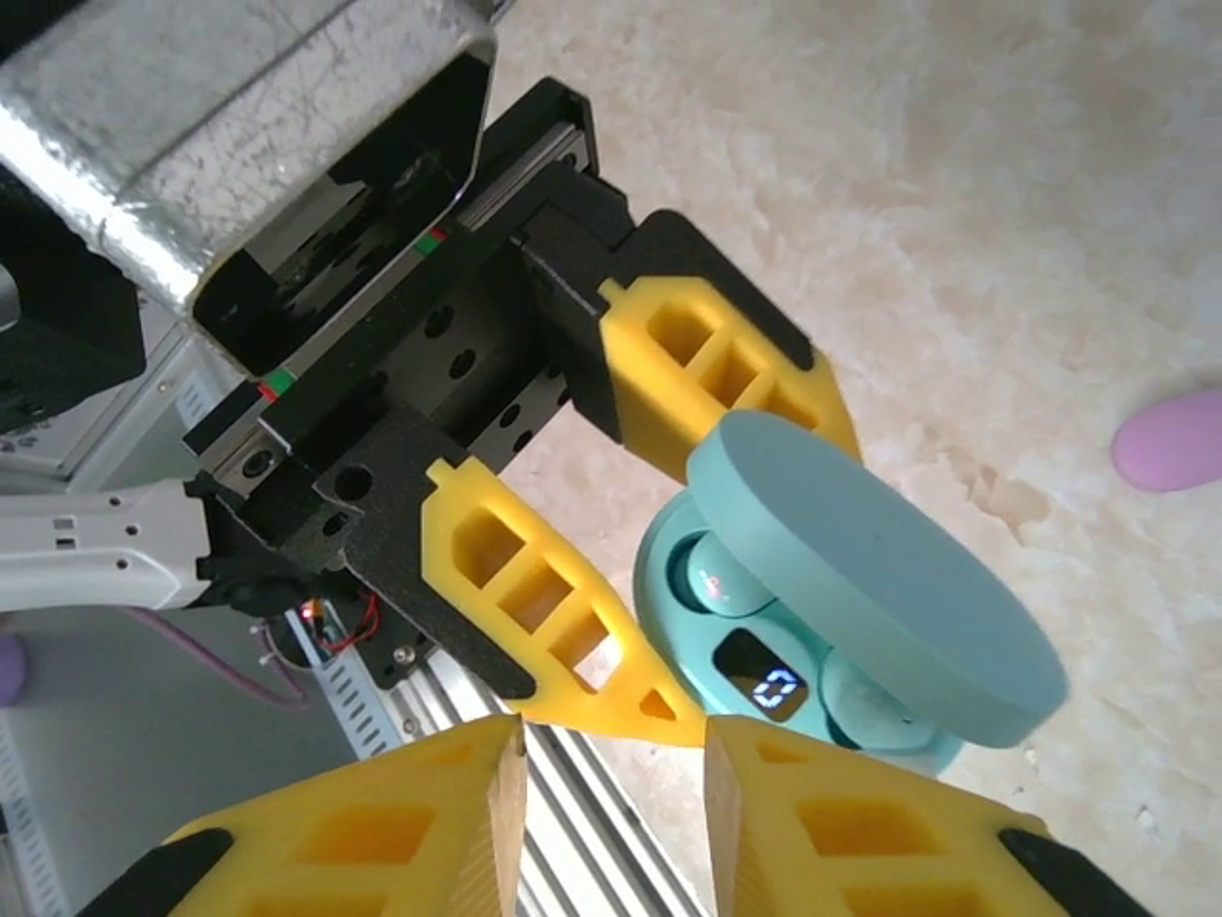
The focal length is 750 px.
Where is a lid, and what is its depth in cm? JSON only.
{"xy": [875, 577], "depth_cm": 9.6}
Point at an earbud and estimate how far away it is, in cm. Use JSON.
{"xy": [722, 587], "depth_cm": 12.1}
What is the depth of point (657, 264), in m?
0.134
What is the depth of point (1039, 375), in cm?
39.7
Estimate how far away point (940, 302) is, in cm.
42.3
